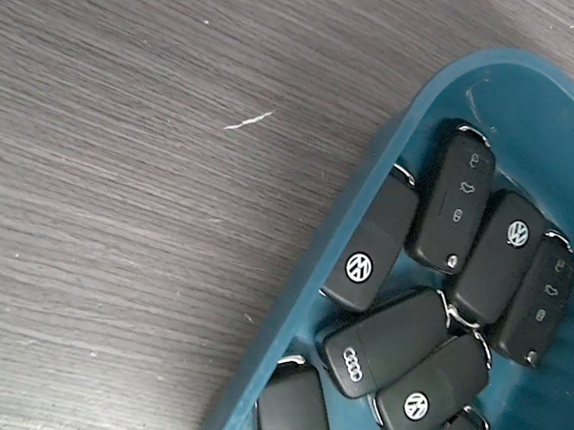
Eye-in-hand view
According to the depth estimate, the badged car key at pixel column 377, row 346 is 8.7 inches from the camera.
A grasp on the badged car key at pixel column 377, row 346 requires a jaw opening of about 1.2 inches.
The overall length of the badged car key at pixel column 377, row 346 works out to 2.5 inches.
